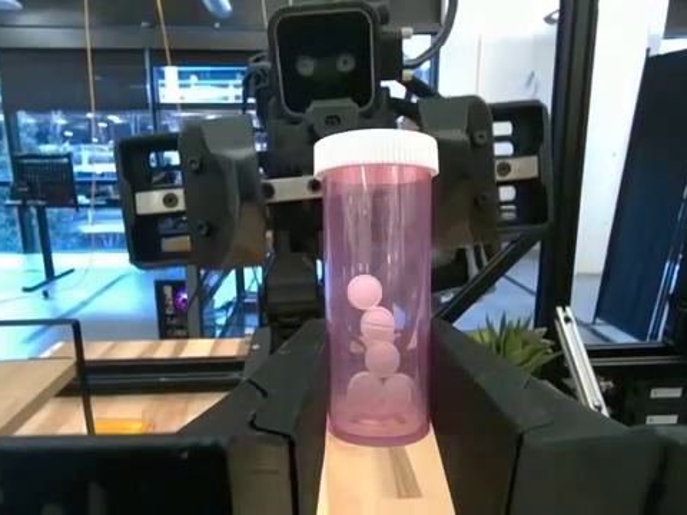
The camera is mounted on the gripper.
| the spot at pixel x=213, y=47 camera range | 3.6 m |
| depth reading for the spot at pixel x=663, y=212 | 2.7 m |
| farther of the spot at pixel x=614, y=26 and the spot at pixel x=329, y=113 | the spot at pixel x=614, y=26 |
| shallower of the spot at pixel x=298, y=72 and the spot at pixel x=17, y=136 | the spot at pixel x=298, y=72 |
